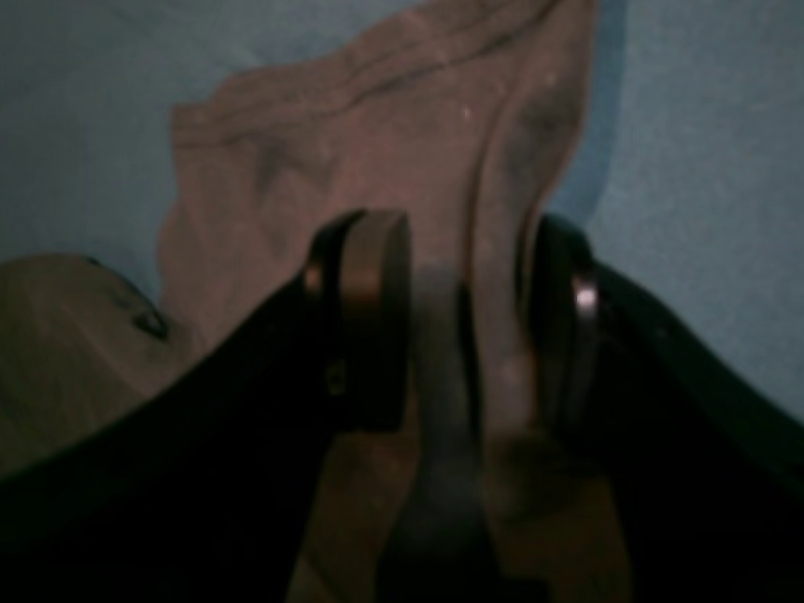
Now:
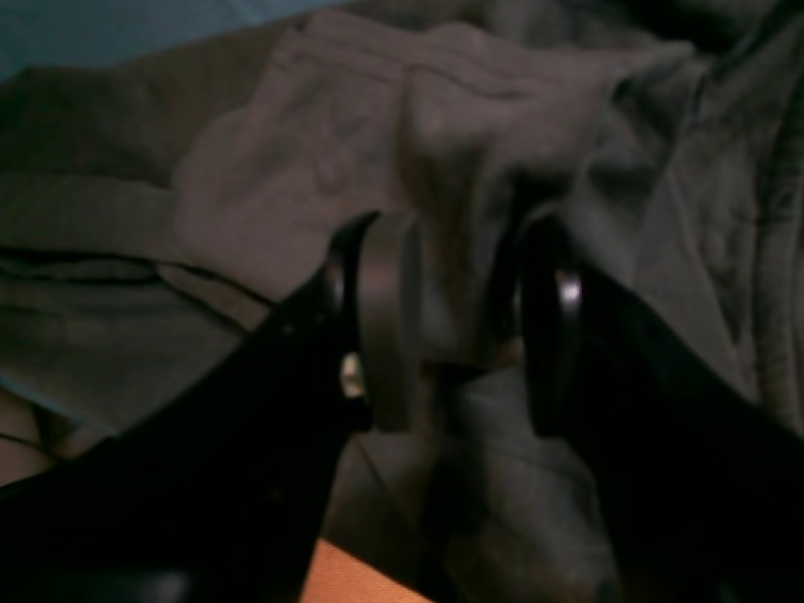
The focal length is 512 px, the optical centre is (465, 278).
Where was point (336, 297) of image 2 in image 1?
on the gripper
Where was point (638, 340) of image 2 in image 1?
on the gripper
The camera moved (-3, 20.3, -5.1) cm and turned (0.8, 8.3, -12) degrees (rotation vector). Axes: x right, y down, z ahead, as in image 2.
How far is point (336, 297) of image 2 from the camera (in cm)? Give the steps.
Match in image 1: it moves with the camera, so can't triangulate
Estimated depth ≈ 7.9 cm
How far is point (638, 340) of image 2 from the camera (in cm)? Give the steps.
Match in image 1: it moves with the camera, so can't triangulate
Estimated depth ≈ 7.2 cm
